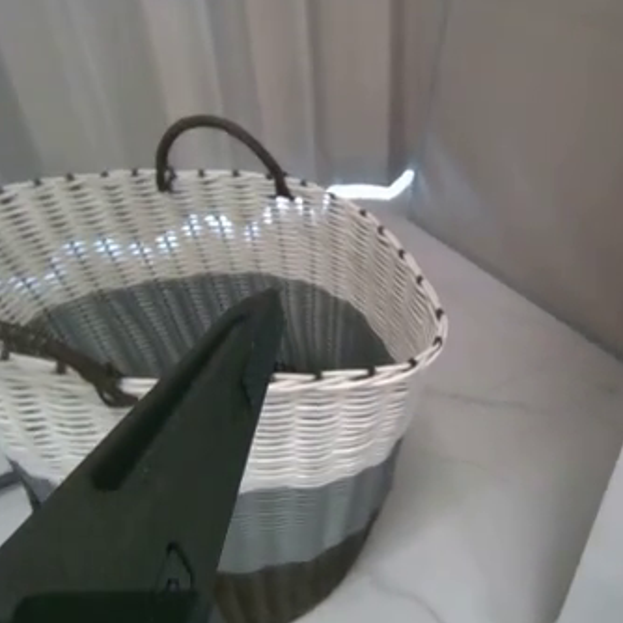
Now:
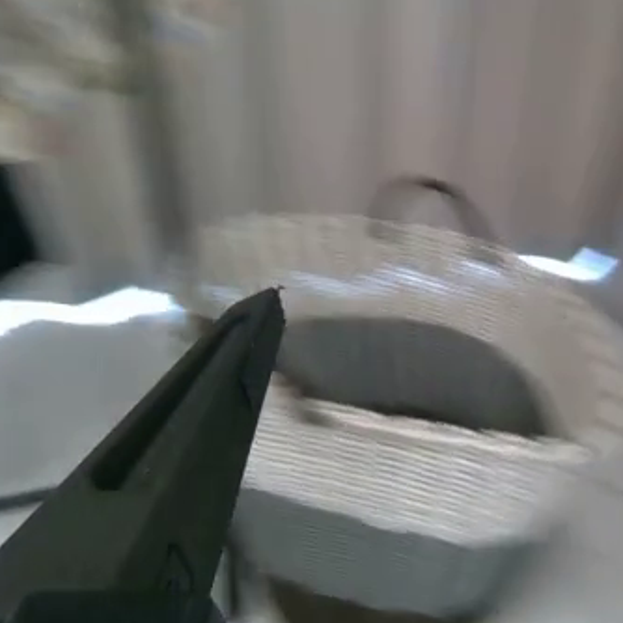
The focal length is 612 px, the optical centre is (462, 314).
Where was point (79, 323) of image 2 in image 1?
out of view
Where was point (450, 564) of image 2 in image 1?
[311, 508]
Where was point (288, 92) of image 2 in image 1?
[9, 30]
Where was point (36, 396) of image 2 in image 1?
out of view
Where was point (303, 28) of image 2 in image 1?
out of view
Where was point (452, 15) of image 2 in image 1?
out of view
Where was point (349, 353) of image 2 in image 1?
[158, 321]
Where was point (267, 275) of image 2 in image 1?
[35, 252]
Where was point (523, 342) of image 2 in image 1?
[342, 275]
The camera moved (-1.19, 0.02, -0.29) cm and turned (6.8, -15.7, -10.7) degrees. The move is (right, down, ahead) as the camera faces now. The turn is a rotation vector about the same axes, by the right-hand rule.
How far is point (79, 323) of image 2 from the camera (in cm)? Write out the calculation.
In image 1: out of view, so can't triangulate
Depth by eye ≈ 121.1 cm
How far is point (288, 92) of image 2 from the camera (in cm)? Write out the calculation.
In image 1: (9, 30)
Lens distortion: too large to triangulate
Depth by eye ≈ 114.3 cm
